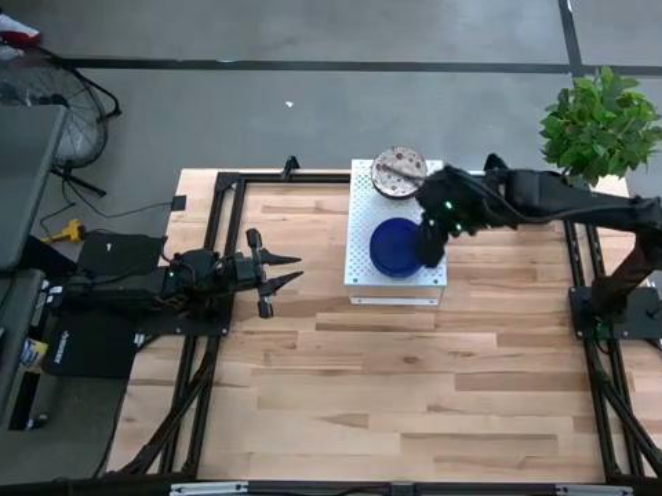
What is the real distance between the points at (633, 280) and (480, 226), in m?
0.337
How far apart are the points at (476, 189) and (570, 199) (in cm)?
13.6
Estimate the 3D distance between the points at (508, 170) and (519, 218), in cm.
7.8
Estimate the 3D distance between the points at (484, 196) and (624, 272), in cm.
35.7
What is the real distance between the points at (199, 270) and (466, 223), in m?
0.480
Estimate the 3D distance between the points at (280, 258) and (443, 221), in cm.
35.9
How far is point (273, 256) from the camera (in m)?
0.893
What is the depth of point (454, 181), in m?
0.611
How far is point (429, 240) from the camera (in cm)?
72.2
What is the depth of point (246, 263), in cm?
82.1
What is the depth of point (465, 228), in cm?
70.8
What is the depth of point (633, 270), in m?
0.765
